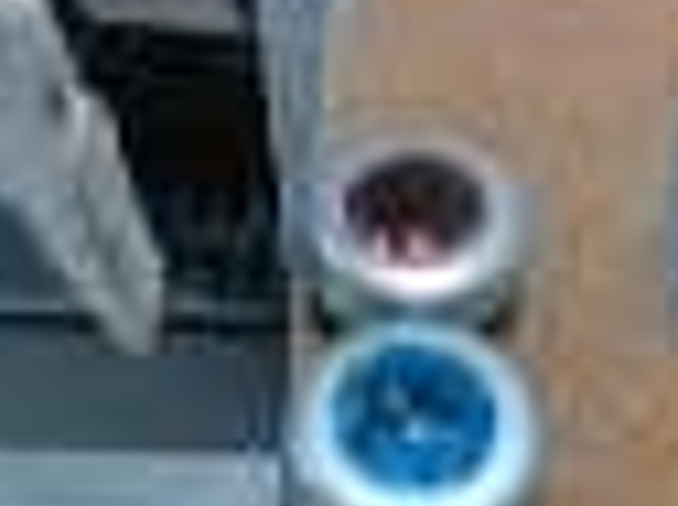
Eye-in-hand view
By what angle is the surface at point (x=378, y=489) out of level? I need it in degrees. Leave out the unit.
12
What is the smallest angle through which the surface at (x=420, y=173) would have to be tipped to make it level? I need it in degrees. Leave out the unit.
2
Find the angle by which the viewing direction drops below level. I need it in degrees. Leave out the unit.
48
